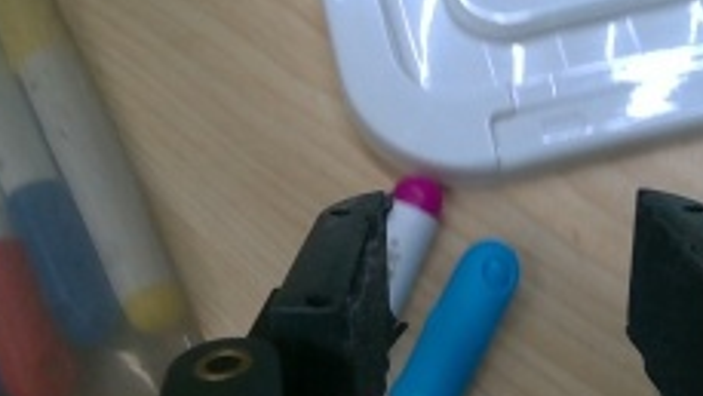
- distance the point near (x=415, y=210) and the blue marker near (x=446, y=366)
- 0.041 m
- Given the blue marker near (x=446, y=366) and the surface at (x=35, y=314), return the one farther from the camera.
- The surface at (x=35, y=314)
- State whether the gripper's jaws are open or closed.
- Open
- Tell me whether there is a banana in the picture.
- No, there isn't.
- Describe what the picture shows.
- Dark gripper fingers are over a light wooden surface with a pink-tipped white marker, a bright blue rounded stick-like object, a glossy white plastic object and some coloured markers in clear packaging on the left.
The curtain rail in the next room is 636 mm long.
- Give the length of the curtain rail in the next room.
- 636 mm
